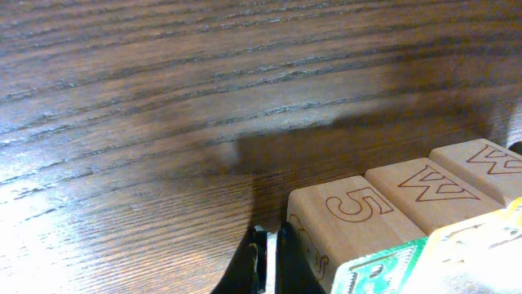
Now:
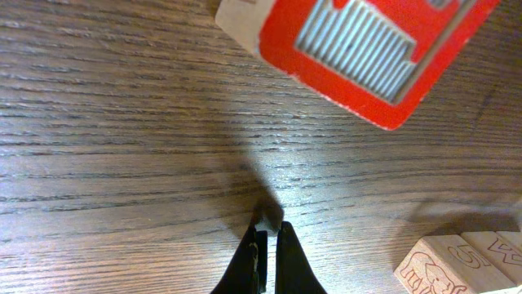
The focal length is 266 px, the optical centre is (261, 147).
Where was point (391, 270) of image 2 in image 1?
hidden
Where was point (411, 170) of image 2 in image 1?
[156, 93]
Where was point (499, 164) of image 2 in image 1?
[352, 47]
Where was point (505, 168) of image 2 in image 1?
[370, 53]
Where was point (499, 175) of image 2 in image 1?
[367, 66]
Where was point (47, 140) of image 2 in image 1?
out of view
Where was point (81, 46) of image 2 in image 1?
out of view
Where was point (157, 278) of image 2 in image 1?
out of view
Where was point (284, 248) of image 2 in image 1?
on the gripper
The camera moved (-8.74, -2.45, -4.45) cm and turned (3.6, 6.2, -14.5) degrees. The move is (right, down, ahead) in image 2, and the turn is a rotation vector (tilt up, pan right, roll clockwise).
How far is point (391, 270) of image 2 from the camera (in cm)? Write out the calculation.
In image 1: hidden, so can't triangulate
Depth ≈ 14.6 cm
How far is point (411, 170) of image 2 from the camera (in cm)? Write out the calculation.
In image 1: (156, 93)
Lens distortion: small
Without the rotation = (156, 93) rotated by (-3.6, -6.2, 14.5) degrees = (139, 79)
Shift in x = 139 - 411 = -272 px
Pixels from centre = 139 - 261 = -122 px
Depth = (focal length · move right - pixels from centre · move ahead) / shift = (266 · (-8.74) - (-122) · (-4.45)) / (-272) = (-2324.84 - 542.9) / (-272) = -2867.74 / (-272) = 10.5 cm
